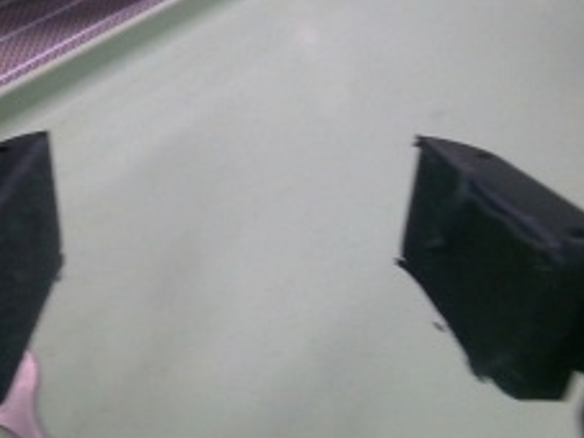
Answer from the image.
which one is more distant pixel <1, 184> or the slim silver metal fork located at <24, 431>
Use a full sentence.
Comparing the slim silver metal fork located at <24, 431> and pixel <1, 184>, the more distant object is the slim silver metal fork located at <24, 431>.
Let me know the depth of pixel <207, 258>. Roughly is fine. Use a full sentence.
In this image, the depth of pixel <207, 258> is roughly 17 cm.
How much distance separates the camera from pixel <37, 76>? Roughly is fine. Use a full sentence.
Seen from the camera, pixel <37, 76> lies at a depth of 16 cm.
What's farther from the viewpoint: pixel <502, 137> or pixel <140, 251>? Use a full sentence.
Between pixel <140, 251> and pixel <502, 137>, the one that lies farther from the camera is pixel <502, 137>.
camera to pixel <582, 282> distance pls
Roughly is fine. Tell me briefly.
The image puts pixel <582, 282> at a depth of 8 cm.
